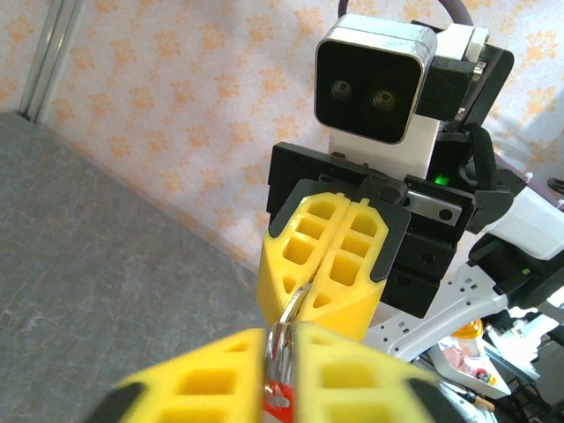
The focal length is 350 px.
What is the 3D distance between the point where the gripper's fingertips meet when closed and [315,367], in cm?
2.7

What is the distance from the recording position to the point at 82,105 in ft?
2.466

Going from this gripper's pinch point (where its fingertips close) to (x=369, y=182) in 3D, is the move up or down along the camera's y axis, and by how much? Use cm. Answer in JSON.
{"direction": "up", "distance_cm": 4.9}

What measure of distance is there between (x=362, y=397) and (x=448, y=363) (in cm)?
96.4

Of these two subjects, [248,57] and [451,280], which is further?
[248,57]

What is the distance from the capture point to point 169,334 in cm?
50.4

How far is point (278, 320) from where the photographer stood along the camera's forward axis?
4.69 inches

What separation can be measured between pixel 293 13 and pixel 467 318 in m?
0.578

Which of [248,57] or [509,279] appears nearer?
[509,279]

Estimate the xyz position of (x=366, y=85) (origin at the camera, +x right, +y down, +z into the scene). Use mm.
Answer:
(37, -53, 143)

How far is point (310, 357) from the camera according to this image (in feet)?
0.233

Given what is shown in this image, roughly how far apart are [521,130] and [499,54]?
556 mm

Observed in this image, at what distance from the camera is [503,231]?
0.360 m

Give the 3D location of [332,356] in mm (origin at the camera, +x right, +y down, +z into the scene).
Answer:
(11, 30, 71)

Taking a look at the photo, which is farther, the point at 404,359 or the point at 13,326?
the point at 404,359

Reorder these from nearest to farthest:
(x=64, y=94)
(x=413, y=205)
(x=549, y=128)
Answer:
(x=413, y=205) < (x=549, y=128) < (x=64, y=94)

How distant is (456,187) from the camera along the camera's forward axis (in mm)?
242

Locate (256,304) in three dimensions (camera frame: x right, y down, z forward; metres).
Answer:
(-0.041, 0.180, 0.676)

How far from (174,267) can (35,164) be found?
312 millimetres

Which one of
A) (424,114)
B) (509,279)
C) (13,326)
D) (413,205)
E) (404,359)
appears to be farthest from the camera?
(404,359)

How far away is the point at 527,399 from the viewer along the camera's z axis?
2.914 metres

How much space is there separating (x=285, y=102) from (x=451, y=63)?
587 mm

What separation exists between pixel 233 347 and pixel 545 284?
1.494 feet

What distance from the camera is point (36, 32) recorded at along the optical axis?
0.665 meters

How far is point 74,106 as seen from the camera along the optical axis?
755mm

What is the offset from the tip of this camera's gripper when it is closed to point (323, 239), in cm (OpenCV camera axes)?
(1.7, -2.4, 4.7)

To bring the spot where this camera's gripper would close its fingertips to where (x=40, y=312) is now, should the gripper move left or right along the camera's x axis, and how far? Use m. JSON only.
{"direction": "left", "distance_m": 0.291}
